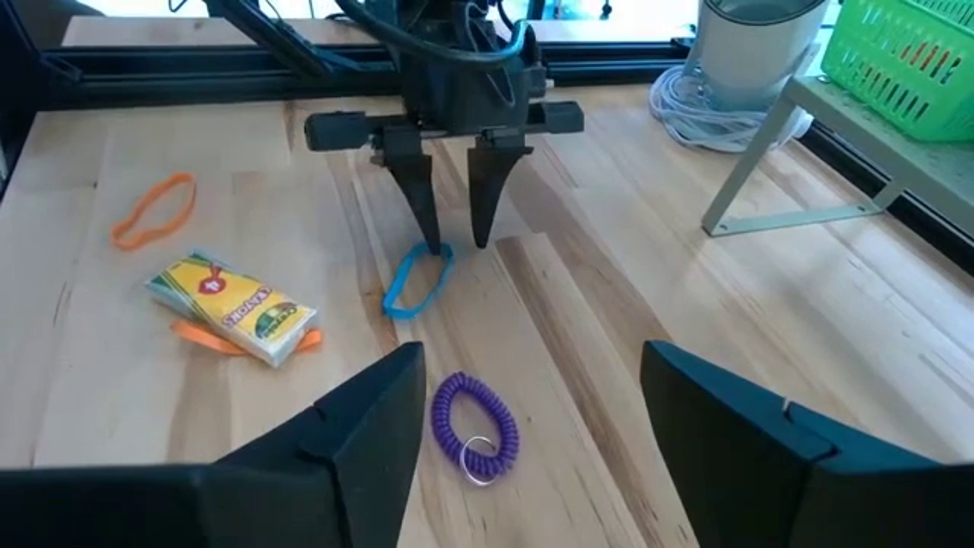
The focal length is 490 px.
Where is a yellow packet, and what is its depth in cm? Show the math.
Location: (221, 297)
Edge pixels: (215, 331), (246, 276)
Apparent size = √((246 - 215)² + (331 - 276)²) = 63 px
Physical size ≈ 3.8 cm
Distance from the camera = focal length × physical size / apparent size = 490 × 3.8 / 63 = 29.6 cm
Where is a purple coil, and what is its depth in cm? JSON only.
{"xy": [489, 466], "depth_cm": 25.2}
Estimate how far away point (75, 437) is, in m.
0.235
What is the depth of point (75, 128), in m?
0.388
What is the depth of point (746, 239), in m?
0.422
